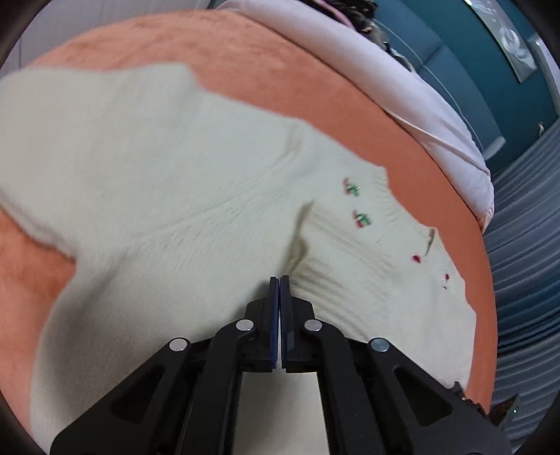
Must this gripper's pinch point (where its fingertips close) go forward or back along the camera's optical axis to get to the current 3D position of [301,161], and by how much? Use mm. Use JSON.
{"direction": "forward", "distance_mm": 29}

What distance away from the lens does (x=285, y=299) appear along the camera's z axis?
93mm

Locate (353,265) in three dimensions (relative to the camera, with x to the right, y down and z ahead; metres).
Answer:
(0.051, 0.025, 0.142)

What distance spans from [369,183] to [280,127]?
0.347ft

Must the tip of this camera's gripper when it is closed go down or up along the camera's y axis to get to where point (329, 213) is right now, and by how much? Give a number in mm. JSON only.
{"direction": "up", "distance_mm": 46}

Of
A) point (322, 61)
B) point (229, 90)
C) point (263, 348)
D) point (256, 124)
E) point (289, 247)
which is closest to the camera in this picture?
point (263, 348)

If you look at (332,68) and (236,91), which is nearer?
(236,91)

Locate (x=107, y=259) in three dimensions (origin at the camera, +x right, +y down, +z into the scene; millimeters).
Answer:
(-72, 13, 68)

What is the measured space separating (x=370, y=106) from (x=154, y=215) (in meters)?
0.547

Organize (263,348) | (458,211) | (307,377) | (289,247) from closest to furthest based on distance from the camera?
1. (263,348)
2. (307,377)
3. (289,247)
4. (458,211)

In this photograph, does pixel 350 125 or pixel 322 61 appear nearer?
pixel 350 125

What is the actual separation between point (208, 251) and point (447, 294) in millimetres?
311

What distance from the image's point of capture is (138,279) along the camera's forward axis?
0.077m

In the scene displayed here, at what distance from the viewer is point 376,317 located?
0.135 m

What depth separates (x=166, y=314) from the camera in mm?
78

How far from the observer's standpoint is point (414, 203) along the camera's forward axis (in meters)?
0.293

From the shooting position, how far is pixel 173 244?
9.0 cm

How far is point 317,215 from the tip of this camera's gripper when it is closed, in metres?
0.053

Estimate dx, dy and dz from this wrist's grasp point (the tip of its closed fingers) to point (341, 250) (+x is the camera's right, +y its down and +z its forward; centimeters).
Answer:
(4.2, -2.0, 1.1)

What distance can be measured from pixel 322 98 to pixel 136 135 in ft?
0.969

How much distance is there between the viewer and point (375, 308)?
0.451ft

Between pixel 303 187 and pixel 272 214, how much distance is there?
0.120 ft

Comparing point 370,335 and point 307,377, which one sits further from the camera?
point 370,335

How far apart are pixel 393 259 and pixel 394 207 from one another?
2.76 inches

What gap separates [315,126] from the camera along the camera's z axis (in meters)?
0.232

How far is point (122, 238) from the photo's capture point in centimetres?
7.5

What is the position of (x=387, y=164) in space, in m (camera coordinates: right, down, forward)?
(0.172, -0.103, 0.302)
